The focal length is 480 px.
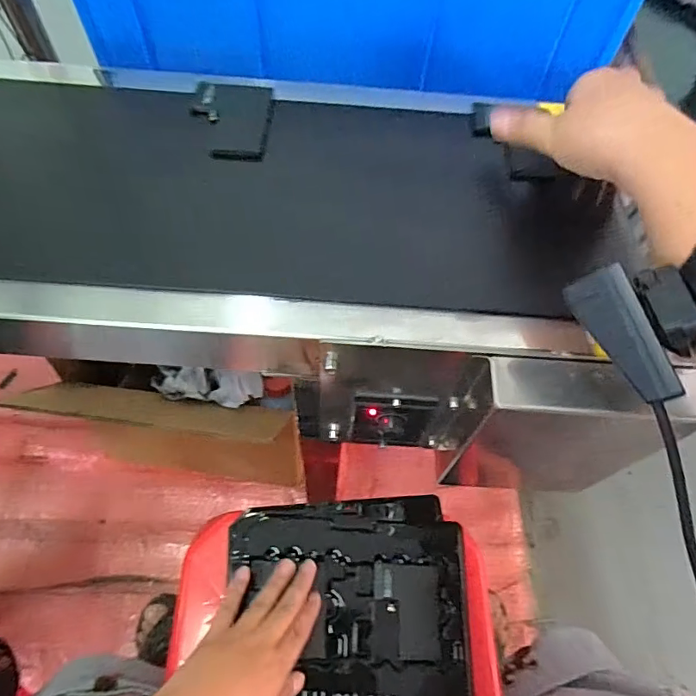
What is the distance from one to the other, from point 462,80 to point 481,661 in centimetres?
58.7

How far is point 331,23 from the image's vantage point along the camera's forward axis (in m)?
0.510

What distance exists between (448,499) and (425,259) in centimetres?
68.6

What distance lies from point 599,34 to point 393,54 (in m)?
0.205

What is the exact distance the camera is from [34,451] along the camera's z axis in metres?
0.935

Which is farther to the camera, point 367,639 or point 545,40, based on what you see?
point 545,40

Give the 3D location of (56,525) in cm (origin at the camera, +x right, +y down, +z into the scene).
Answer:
(-55.5, 33.9, 91.4)

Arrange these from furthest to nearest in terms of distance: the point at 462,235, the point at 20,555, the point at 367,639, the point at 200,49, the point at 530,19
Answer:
the point at 20,555 → the point at 200,49 → the point at 530,19 → the point at 367,639 → the point at 462,235

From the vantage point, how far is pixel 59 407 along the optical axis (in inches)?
25.21

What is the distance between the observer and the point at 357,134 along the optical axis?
0.378m

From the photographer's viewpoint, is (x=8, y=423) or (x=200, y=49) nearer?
(x=200, y=49)

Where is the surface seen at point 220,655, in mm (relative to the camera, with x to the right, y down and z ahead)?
(-91, 221, 344)

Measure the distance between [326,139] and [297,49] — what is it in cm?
21.7

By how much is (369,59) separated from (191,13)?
194 mm

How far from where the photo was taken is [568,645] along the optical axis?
0.581 metres

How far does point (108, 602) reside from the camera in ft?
2.822

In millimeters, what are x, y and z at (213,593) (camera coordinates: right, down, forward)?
(-128, 234, 456)

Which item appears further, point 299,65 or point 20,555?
point 20,555

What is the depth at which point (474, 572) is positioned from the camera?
0.472m

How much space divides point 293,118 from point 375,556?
1.304ft

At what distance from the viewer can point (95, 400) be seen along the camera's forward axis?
68.2 cm

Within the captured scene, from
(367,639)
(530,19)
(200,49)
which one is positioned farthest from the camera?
(200,49)

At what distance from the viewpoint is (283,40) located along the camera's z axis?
0.516m
